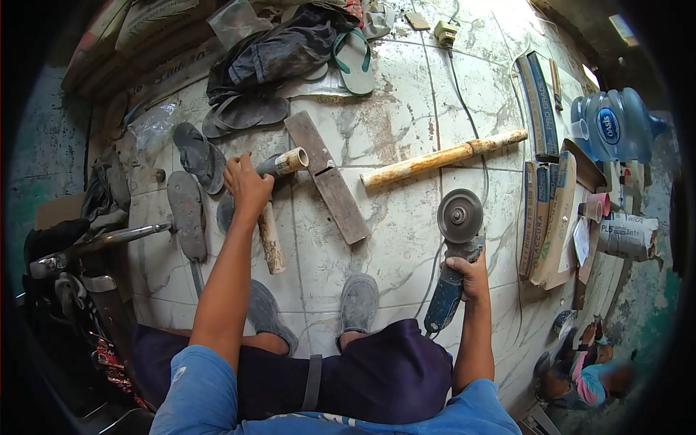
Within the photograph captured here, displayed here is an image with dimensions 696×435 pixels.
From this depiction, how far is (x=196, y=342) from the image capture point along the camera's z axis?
0.239 meters

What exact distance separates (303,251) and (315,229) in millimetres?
68

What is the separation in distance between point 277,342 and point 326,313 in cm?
16.8

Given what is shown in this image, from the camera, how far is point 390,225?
58.1 cm

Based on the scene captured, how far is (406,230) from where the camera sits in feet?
1.920

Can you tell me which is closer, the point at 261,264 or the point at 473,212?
the point at 473,212

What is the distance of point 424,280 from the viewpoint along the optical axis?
609 mm

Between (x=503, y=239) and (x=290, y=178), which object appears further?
(x=503, y=239)

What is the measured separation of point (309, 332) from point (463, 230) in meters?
0.536

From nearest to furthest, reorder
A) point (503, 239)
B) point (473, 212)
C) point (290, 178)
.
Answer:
1. point (473, 212)
2. point (290, 178)
3. point (503, 239)

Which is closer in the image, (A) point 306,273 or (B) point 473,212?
(B) point 473,212

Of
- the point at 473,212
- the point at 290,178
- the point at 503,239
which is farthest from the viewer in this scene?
the point at 503,239

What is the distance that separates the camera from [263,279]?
0.581 metres

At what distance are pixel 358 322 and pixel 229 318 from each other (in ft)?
1.182

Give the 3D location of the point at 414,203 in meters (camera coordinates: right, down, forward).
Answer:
(0.177, -0.050, 0.577)

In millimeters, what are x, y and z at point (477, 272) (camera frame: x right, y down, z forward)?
(237, 93, 351)

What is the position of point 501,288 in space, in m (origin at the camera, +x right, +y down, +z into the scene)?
(0.560, 0.244, 0.645)

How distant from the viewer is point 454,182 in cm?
57.4

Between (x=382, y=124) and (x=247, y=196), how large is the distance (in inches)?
14.98

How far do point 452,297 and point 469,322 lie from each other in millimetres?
67

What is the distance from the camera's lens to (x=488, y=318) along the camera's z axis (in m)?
0.339

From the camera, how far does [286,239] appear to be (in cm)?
57.3

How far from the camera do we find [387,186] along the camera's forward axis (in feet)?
1.860
